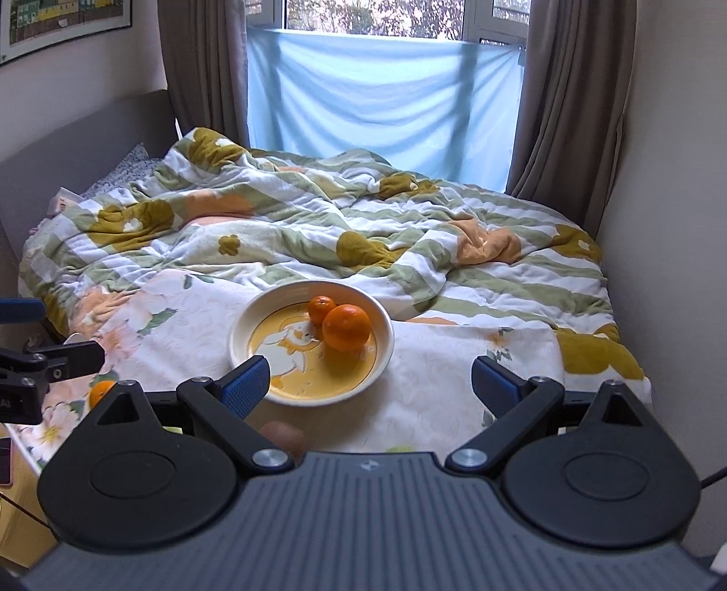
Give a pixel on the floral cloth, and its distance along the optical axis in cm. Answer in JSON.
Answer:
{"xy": [435, 377], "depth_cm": 38.4}

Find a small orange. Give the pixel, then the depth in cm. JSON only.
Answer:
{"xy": [320, 309], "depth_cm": 41.8}

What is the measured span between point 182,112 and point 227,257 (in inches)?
44.66

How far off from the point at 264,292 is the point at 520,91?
1.277m

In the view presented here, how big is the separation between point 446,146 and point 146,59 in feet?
5.177

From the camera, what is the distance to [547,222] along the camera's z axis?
105.0cm

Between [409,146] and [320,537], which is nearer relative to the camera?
[320,537]

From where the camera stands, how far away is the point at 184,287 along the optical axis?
48.5 centimetres

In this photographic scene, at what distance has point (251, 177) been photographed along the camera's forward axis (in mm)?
976

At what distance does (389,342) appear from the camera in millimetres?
380

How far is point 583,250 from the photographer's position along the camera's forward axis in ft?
3.045

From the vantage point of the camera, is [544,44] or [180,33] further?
[180,33]

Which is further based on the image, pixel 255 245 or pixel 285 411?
pixel 255 245

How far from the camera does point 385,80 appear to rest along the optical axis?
1307 mm

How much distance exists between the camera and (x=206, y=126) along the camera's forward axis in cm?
137.6

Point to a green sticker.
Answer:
[400, 449]

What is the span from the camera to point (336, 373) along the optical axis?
1.240 feet

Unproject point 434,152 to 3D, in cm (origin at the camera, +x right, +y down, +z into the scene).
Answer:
(30.5, -57.5, 144.9)

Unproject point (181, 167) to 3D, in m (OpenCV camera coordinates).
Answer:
(-0.686, -0.415, 1.069)

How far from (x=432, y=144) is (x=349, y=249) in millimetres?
873
